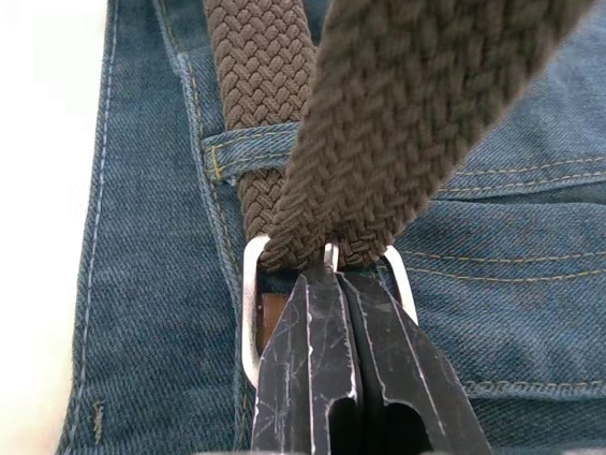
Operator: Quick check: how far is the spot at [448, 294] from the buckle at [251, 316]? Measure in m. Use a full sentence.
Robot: The distance separating the spot at [448, 294] and the buckle at [251, 316] is roughly 0.052 m.
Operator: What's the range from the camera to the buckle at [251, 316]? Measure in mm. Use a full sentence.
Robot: Seen from the camera, the buckle at [251, 316] lies at a depth of 94 mm.
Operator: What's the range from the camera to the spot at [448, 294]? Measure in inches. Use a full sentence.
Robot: The spot at [448, 294] sits 4.3 in from the camera.
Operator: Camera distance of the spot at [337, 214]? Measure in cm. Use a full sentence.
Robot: The spot at [337, 214] sits 8.0 cm from the camera.
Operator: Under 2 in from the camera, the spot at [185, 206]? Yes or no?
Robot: No
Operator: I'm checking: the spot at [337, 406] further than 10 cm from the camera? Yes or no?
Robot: No
